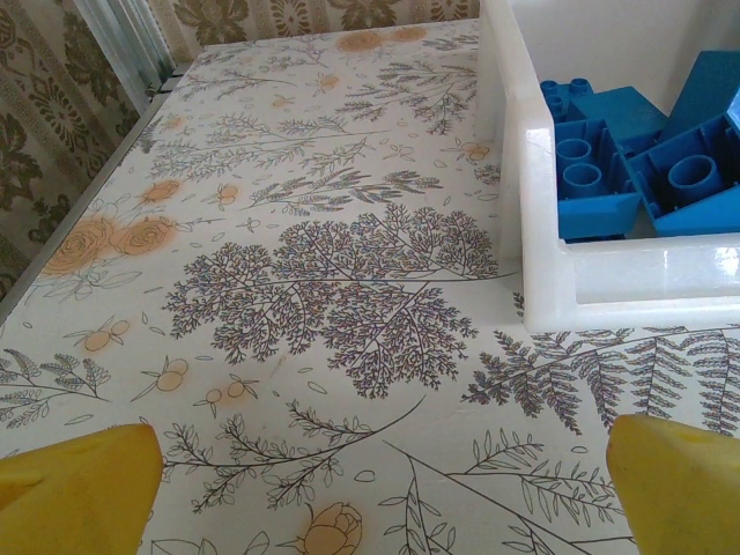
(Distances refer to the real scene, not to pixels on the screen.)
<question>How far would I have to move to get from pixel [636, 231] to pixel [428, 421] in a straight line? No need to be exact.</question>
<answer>The segment joining pixel [636, 231] and pixel [428, 421] has a length of 10 cm.</answer>
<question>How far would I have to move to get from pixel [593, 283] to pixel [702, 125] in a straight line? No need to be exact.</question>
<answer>The segment joining pixel [593, 283] and pixel [702, 125] has a length of 7 cm.</answer>
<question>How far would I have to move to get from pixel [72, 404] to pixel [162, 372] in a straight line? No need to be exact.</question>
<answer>The segment joining pixel [72, 404] and pixel [162, 372] has a length of 4 cm.</answer>
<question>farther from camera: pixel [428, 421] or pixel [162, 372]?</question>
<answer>Between pixel [428, 421] and pixel [162, 372], the one lying at greater depth is pixel [162, 372].</answer>
